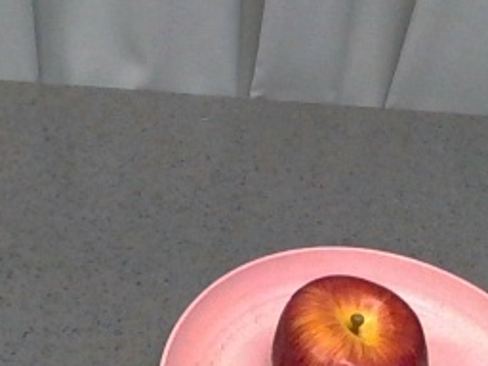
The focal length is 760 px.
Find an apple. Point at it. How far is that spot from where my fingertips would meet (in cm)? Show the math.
Where the fingertips would meet: pixel (277, 290), depth ≈ 10.2 cm
Apple: pixel (347, 355), depth ≈ 36.2 cm
Forward = object depth - fingertip depth = 36.2 - 10.2 = 26.0 cm
Right of the fingertips ≈ 6.0 cm
Down from the fingertips ≈ 7.8 cm
Total distance = sqrt(forward^2 + right^2 + down^2) = sqrt(26.0^2 + 6.0^2 + 7.8^2) = 27.8 cm
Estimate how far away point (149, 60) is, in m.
0.71
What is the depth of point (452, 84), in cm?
69.8
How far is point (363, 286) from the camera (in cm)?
39.6
